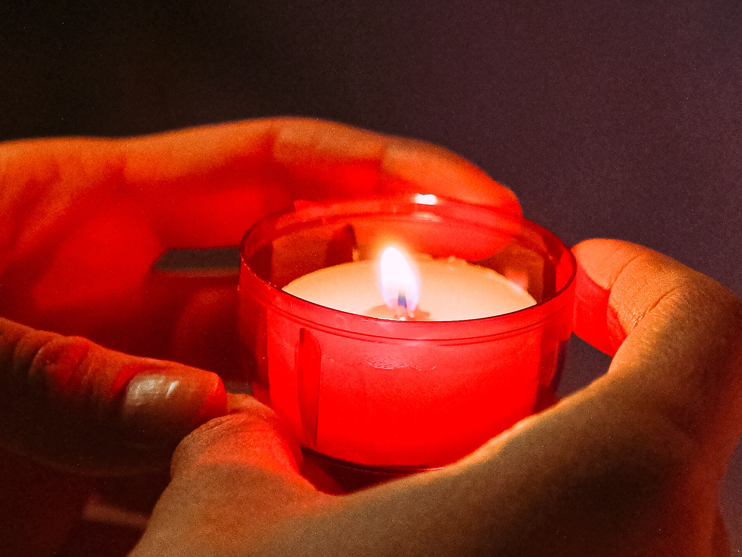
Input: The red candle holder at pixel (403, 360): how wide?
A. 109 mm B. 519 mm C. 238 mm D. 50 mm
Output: D.
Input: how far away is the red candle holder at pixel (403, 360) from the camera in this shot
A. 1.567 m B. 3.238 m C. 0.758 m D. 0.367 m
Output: D.
